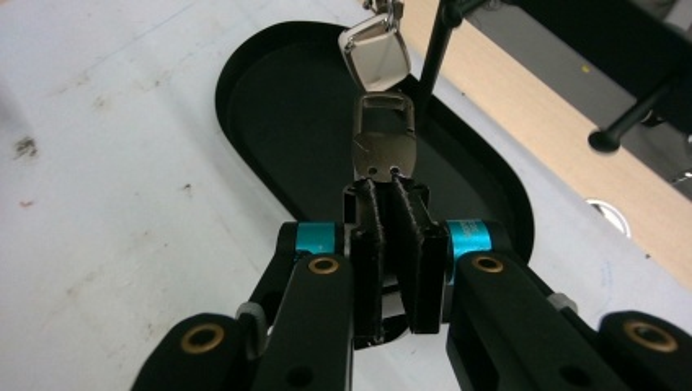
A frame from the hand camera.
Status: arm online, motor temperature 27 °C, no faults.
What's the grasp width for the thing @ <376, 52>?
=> Around 0.039 m
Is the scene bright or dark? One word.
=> Bright
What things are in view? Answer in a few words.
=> Black gripper, slotted metal piece, pale metal-framed piece, black tray, white table
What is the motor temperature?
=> The motor temperature is 27 °C.
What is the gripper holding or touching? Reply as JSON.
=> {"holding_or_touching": "flat metal piece with a rectangular slot"}
